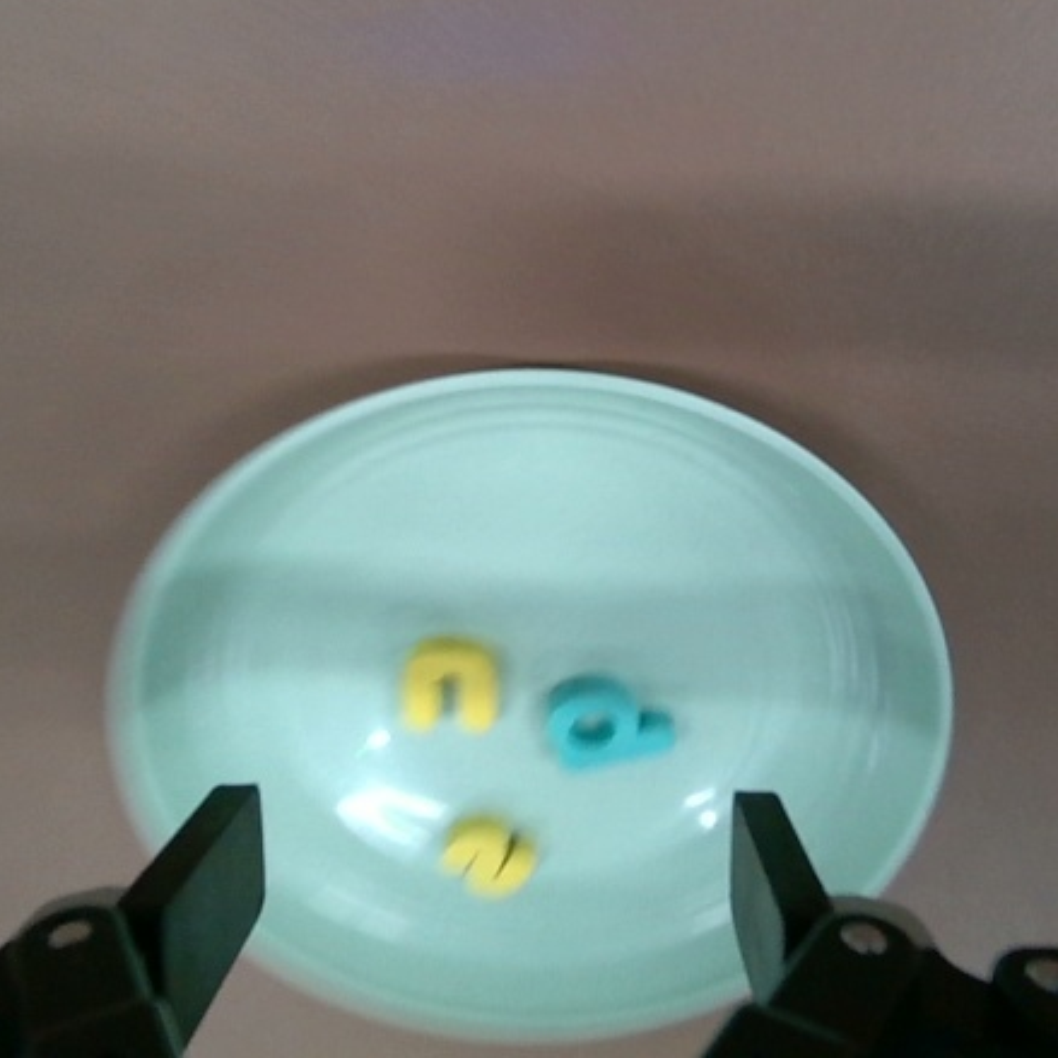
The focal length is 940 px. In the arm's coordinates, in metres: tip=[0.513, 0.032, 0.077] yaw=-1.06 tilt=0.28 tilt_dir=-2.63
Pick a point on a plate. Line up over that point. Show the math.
Plate: at (497, 622)
Going straight down, the gripper lands at: (517, 606)
Gap right in the picture ≈ -0.006 m
Gap up in the picture ≈ -0.004 m
Picture right, in the arm's axes = (cos(yaw), sin(yaw)) = (cos(-1.06), sin(-1.06)) = (0.489, -0.872)
Picture up, in the arm's axes = (-sin(yaw), cos(yaw)) = (0.872, 0.489)
Move = gap right · picture right + gap up · picture up = -0.006 · (0.489, -0.872) + (-0.004) · (0.872, 0.489) = (-0.006, 0.003) m
Goal = tip + move = (0.513, 0.032) + (-0.006, 0.003) = (0.507, 0.035) m
Distance to move = √((-0.006)² + 0.003²) = 0.007 m
Lined up to begin with (within 0.02 m)? 0.007 < 0.02, so yes
